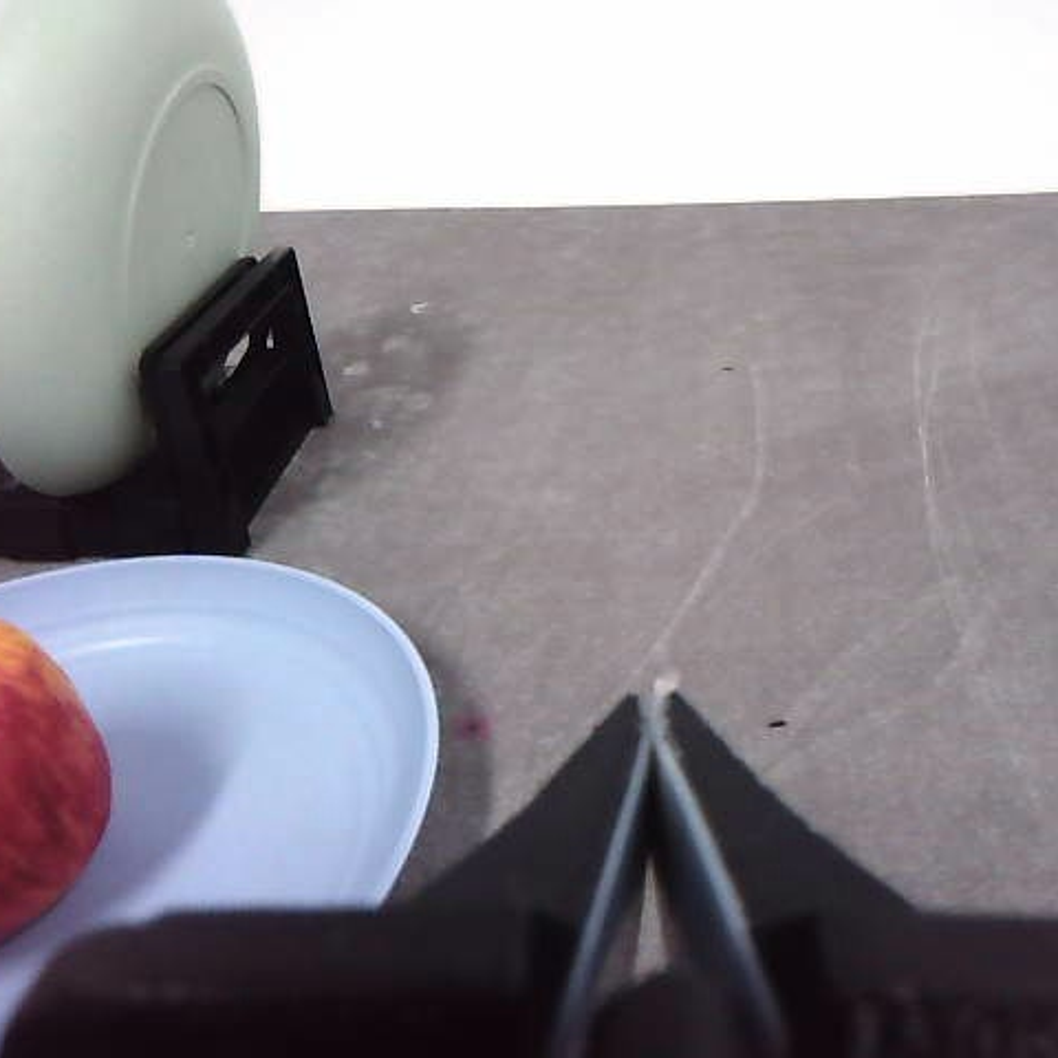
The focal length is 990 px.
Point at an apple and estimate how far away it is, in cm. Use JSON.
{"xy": [1, 783], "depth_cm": 20.4}
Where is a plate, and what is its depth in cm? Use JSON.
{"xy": [265, 728], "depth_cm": 28.9}
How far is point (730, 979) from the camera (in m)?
0.080
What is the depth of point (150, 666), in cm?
30.8
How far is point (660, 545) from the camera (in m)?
0.363
